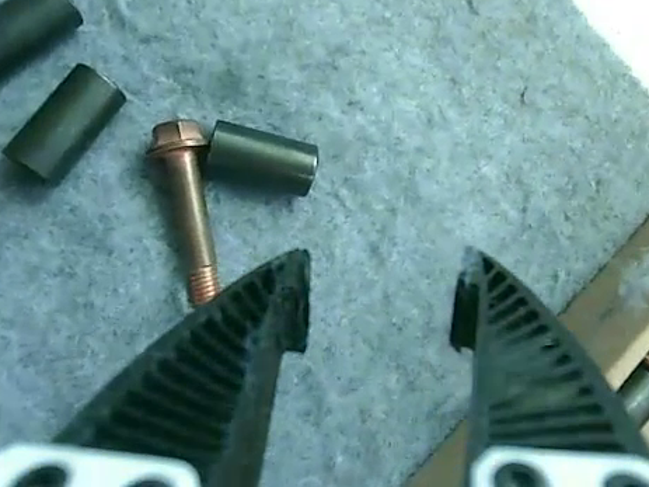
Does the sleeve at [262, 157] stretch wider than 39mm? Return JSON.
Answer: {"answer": false}
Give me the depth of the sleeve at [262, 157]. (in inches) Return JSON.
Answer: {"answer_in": 7.9}
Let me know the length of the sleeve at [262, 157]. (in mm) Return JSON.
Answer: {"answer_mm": 34}
